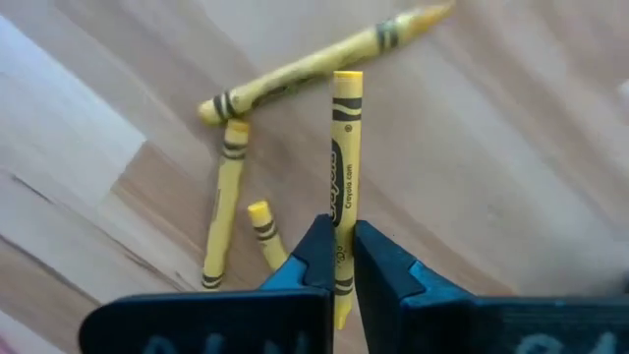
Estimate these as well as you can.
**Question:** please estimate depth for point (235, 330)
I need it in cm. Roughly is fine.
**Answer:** 4

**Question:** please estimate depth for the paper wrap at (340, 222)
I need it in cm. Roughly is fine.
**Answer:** 10

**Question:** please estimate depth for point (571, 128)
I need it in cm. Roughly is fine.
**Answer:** 11

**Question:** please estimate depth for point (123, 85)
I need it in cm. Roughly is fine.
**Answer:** 12

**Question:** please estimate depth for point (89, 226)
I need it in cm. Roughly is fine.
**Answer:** 14

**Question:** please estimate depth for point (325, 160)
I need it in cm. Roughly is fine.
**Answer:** 12

